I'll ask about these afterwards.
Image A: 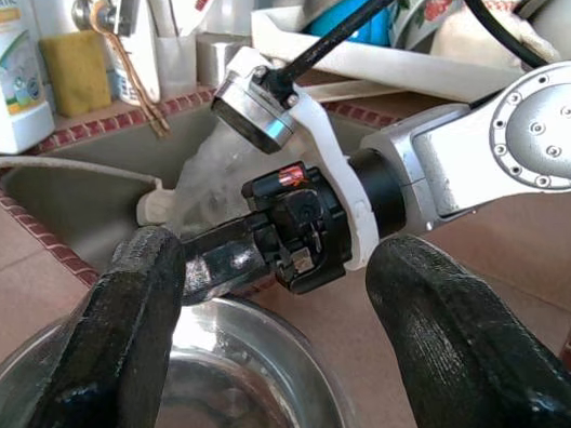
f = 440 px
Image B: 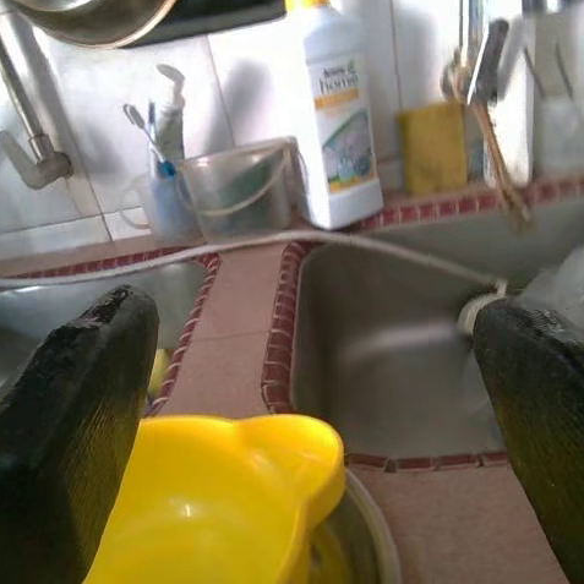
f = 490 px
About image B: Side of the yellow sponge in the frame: right.
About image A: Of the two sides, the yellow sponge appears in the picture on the left.
